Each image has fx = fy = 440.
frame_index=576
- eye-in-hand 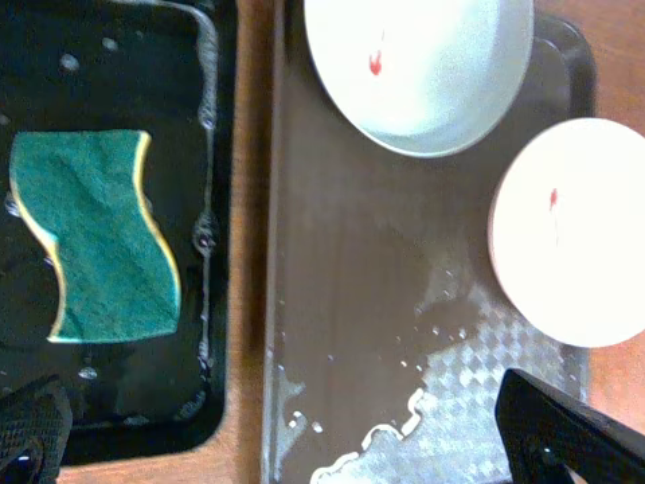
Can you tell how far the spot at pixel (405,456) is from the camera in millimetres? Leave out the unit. 334
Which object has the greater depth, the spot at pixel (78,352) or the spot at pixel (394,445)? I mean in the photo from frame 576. spot at pixel (394,445)
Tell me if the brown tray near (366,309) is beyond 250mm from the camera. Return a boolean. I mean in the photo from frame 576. true
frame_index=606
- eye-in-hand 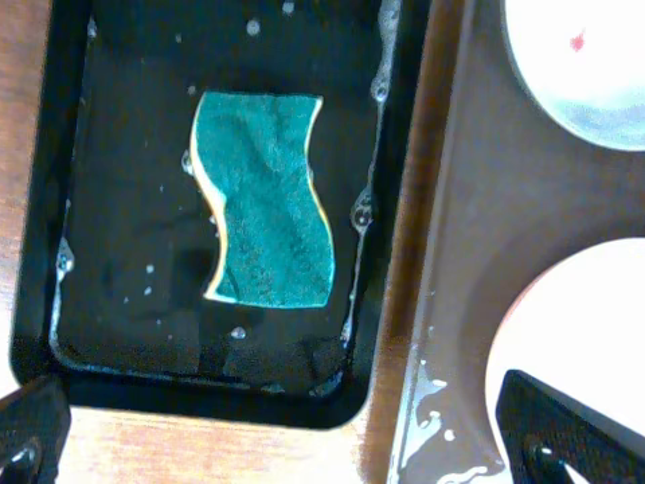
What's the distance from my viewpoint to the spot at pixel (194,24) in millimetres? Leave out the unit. 248
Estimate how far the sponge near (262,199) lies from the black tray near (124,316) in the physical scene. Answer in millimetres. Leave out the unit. 107
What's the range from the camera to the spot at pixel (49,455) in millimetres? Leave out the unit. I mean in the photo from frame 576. 83
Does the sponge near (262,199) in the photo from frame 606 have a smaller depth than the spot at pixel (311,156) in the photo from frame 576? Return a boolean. true
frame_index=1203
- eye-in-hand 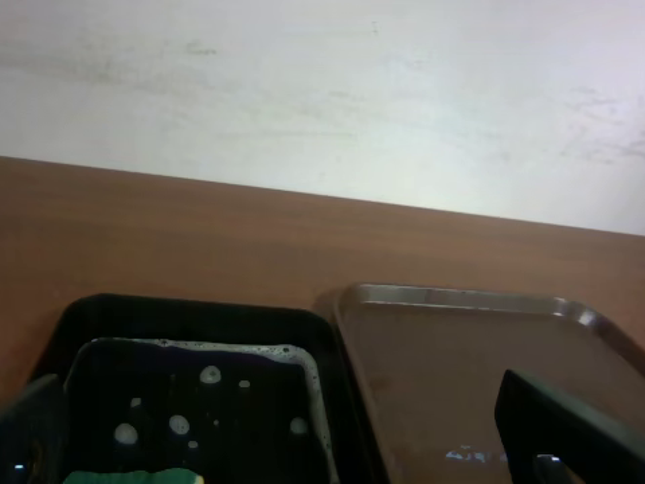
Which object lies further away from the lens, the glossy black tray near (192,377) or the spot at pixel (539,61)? spot at pixel (539,61)
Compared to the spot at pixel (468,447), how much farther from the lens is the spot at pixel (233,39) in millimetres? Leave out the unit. 233
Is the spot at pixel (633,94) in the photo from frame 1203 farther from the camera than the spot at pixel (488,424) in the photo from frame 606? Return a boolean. true
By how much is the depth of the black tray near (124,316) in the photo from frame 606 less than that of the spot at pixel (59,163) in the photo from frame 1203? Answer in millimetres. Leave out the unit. 324
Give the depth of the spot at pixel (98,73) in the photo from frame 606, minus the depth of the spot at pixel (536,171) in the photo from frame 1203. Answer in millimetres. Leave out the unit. -433
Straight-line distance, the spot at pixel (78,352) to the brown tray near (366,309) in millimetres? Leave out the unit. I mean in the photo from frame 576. 192
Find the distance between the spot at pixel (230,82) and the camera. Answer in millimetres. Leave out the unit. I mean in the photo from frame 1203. 562
